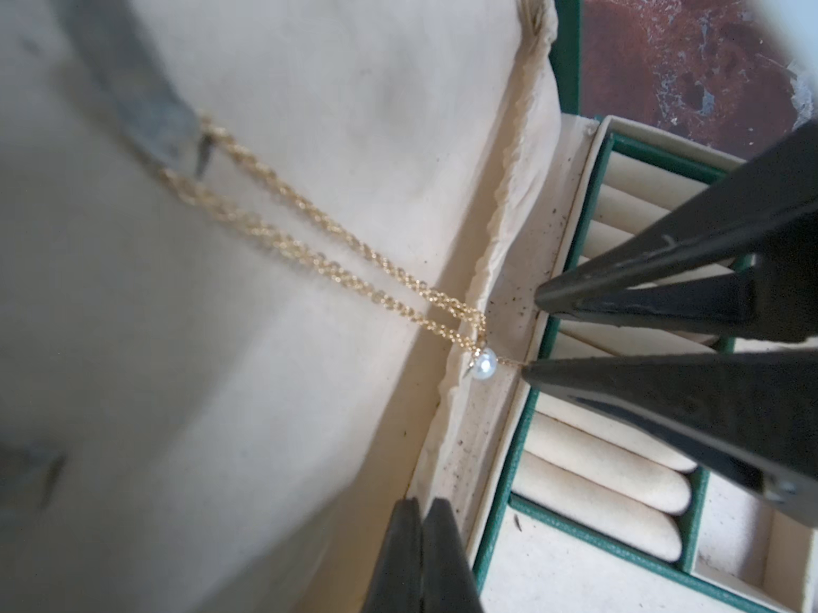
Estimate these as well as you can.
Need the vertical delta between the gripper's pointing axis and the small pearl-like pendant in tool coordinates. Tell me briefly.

Target offset 0.7 inches up.

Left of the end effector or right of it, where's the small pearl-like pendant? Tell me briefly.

I'm going with right.

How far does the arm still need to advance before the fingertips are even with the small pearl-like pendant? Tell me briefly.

1.7 inches.

